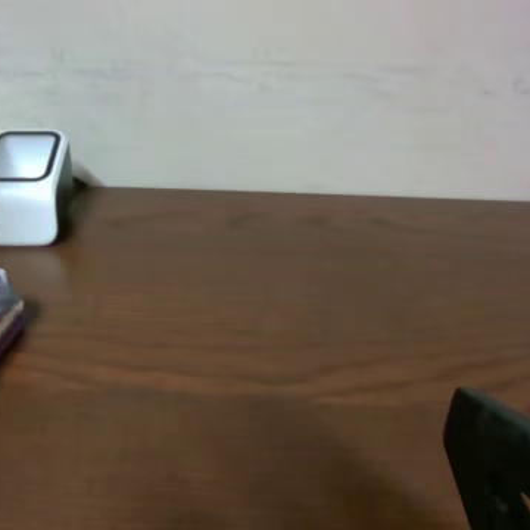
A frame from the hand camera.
Query: What's the sideways correction so the jaws line up with the white barcode scanner? (Unit: inches)
Result: 7 inches left, roughly.
Query: What's the forward offset of the white barcode scanner from the fingertips along the tool axis? (Unit: inches)
Result: It's 15 inches.
